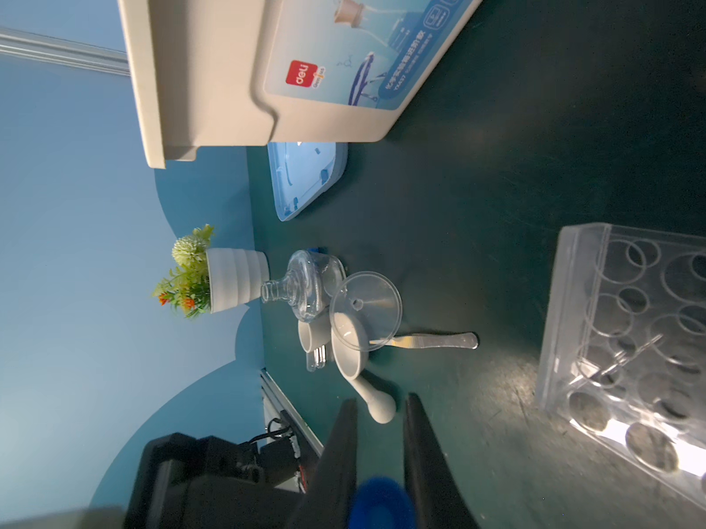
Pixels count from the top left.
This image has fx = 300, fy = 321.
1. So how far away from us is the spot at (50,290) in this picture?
It's 64.9 centimetres away.
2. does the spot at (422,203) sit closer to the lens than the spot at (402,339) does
yes
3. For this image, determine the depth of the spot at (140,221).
That's 70.7 centimetres.
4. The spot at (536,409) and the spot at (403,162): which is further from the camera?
The spot at (403,162) is farther.
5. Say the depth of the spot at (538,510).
The camera is 17.5 centimetres from the spot at (538,510).
